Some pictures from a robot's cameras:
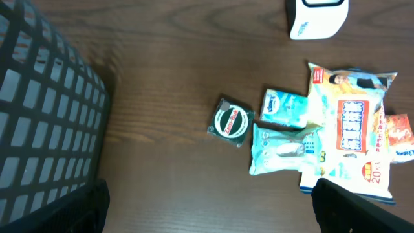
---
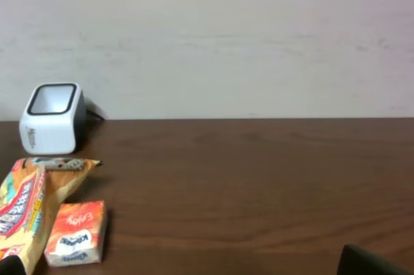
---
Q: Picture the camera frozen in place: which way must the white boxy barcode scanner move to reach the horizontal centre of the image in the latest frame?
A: right
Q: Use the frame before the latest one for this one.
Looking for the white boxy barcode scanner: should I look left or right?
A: right
